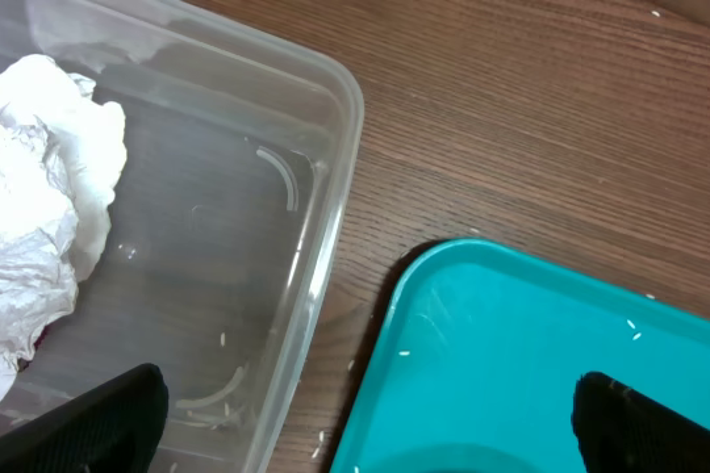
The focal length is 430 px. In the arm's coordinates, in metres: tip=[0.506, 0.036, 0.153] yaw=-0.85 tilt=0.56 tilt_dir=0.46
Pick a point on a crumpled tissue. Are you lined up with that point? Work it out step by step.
Crumpled tissue: pixel (23, 250)
Going straight down, the gripper lands at: (327, 318)
Error right in the picture ~ -0.132 m
Error up in the picture ~ 0.035 m
Picture right, in the arm's axes = (cos(yaw), sin(yaw)) = (cos(-0.85), sin(-0.85)) = (0.660, -0.751)
Picture up, in the arm's axes = (-sin(yaw), cos(yaw)) = (0.751, 0.660)
Move = error right * picture right + error up * picture up = -0.132 * (0.660, -0.751) + 0.035 * (0.751, 0.660) = (-0.061, 0.122) m
Goal = tip + move = (0.506, 0.036) + (-0.061, 0.122) = (0.445, 0.158) m
Length of the move = sqrt((-0.061)**2 + 0.122**2) = 0.136 m
Lined up (within 0.02 m)? 0.136 >= 0.02, so no
